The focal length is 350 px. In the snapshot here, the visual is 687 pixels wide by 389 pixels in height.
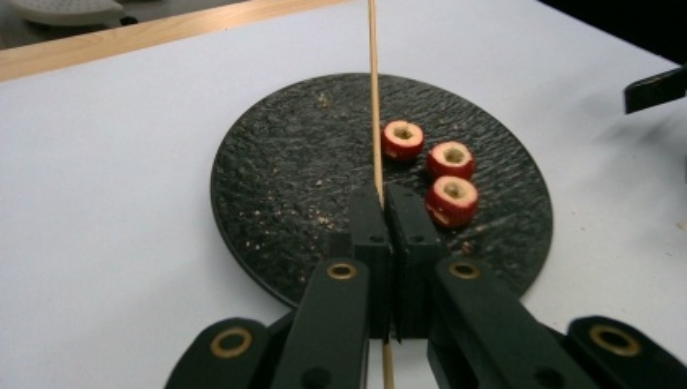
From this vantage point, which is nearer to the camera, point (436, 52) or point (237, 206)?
point (237, 206)

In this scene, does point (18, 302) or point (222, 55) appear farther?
point (222, 55)

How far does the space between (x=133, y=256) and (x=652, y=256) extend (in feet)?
1.03

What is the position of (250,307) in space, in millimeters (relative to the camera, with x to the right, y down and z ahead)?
(-48, 58, 181)

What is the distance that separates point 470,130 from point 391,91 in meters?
0.07

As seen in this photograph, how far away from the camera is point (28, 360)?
0.514 ft

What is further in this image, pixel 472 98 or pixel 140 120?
pixel 472 98

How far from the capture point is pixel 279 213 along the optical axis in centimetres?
20.3

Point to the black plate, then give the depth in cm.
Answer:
[276,179], 21.9 cm

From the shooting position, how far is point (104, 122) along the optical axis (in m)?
0.26

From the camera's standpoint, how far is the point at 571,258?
0.22 metres

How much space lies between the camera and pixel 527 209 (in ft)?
0.70

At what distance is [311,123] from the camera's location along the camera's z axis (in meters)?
0.26

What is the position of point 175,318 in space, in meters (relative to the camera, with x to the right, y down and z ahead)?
(-0.084, 0.062, 0.174)

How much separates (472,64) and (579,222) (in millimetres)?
195

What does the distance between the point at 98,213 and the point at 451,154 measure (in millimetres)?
221

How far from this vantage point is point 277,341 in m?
0.06

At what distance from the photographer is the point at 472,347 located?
0.06m
